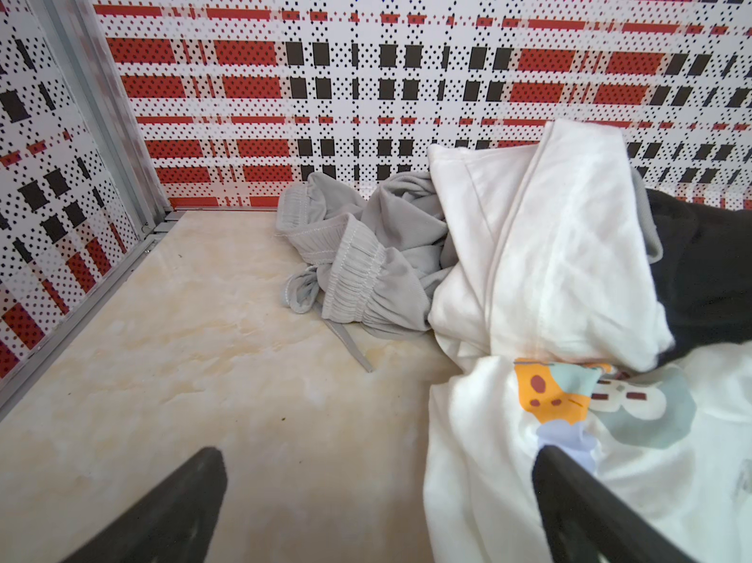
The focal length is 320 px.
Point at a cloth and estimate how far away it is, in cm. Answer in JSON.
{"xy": [548, 288], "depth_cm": 16.5}
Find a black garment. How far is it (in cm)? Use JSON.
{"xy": [741, 284], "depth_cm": 18.7}
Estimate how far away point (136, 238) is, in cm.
44.8
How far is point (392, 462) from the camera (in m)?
0.199
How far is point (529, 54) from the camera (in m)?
0.395
